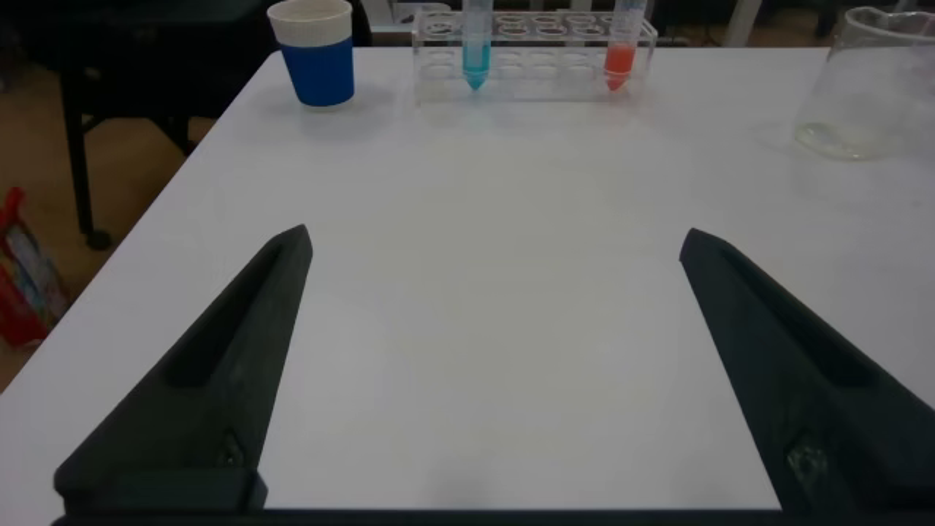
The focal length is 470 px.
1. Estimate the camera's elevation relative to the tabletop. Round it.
about 9 inches
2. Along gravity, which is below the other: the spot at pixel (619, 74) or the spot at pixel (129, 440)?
the spot at pixel (619, 74)
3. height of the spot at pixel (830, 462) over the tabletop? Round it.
about 6 inches
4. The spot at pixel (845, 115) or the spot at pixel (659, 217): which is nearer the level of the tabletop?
the spot at pixel (659, 217)
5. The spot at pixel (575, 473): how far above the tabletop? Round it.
about 0 inches
